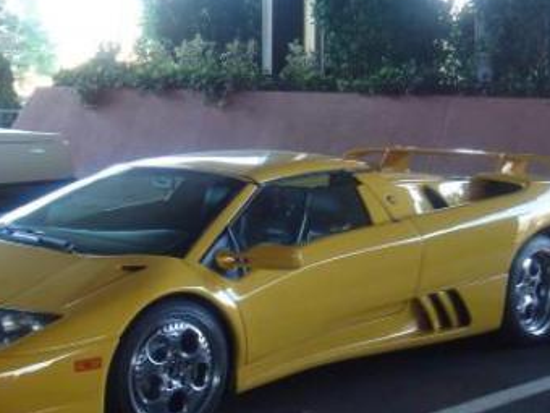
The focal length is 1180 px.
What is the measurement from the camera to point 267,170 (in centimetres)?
612

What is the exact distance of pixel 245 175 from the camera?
19.8 feet

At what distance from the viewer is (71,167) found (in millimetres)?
11775

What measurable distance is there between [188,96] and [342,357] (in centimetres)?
793

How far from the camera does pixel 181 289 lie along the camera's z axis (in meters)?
5.24

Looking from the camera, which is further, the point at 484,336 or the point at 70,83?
the point at 70,83

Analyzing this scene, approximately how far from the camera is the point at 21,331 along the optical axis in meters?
4.94

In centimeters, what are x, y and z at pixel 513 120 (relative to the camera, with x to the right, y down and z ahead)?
(209, -75, 1037)

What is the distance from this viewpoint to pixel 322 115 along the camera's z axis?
11.9 m

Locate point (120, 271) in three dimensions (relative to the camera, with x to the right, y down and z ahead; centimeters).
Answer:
(-69, 29, 527)

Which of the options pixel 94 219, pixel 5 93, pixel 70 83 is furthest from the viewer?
pixel 5 93

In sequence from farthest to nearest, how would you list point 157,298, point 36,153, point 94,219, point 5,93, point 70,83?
1. point 5,93
2. point 70,83
3. point 36,153
4. point 94,219
5. point 157,298

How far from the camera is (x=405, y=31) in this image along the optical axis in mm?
12181

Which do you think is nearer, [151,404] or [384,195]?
[151,404]

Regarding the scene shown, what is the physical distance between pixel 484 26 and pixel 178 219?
643 centimetres

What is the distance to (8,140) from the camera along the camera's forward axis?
1127 centimetres

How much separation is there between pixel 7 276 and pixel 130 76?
362 inches

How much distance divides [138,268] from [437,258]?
1.92 meters

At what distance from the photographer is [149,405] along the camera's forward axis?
5.14m

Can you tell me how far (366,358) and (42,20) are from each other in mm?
46891

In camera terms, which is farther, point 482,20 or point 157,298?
point 482,20

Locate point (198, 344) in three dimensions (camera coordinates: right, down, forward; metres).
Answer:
(-0.35, 0.62, 5.30)

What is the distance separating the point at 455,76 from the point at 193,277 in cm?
658
